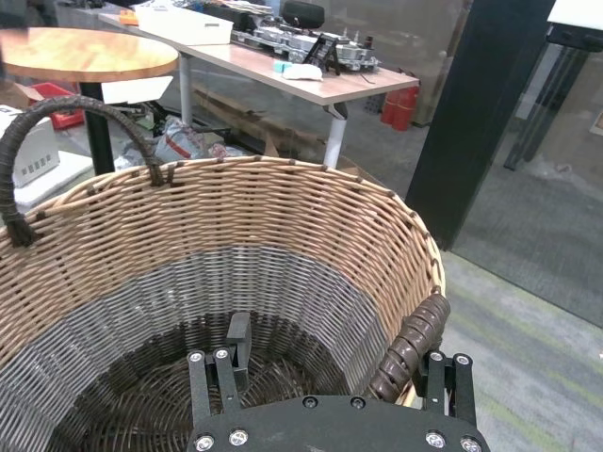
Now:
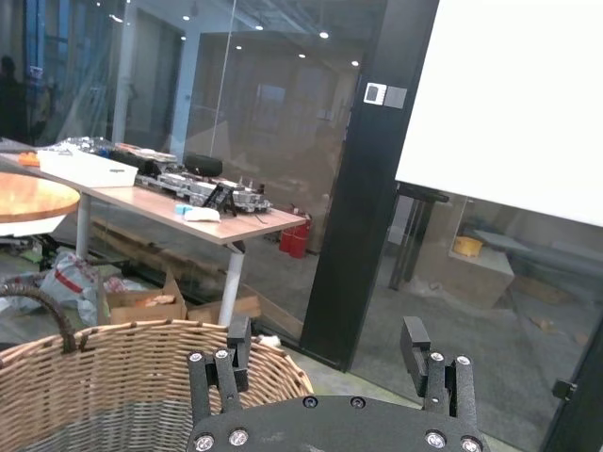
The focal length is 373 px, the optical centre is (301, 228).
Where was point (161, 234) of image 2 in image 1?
[260, 102]
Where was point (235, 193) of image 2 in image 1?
[338, 47]
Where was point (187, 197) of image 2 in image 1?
[285, 53]
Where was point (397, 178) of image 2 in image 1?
[550, 19]
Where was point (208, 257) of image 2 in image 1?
[307, 127]
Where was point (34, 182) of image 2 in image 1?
[135, 40]
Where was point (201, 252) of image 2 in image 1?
[299, 121]
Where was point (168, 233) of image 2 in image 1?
[266, 100]
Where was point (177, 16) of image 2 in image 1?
out of view
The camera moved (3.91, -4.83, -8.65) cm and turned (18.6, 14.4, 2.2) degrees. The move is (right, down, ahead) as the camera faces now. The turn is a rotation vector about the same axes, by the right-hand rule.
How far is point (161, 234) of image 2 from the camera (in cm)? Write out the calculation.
In image 1: (260, 102)
Lens distortion: small
Corrected for the turn = (260, 102) rotated by (-18.6, -14.4, -2.2) degrees = (162, 228)
Shift in y = 228 - 234 = -6 px, too small to triangulate
Depth by eye: about 254.4 cm
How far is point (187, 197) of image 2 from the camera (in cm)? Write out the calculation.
In image 1: (285, 53)
Lens distortion: small
Corrected for the turn = (285, 53) rotated by (-18.6, -14.4, -2.2) degrees = (189, 184)
Shift in y = 184 - 197 = -13 px
Pixels from centre = 184 - 228 = -44 px
Depth = (focal length * move down - pixels from centre * move ahead) / shift = (373 * (-4.83) - (-44) * (-8.65)) / (-13) = (-1801.59 - 380.6) / (-13) = -2182.19 / (-13) = 167.9 cm
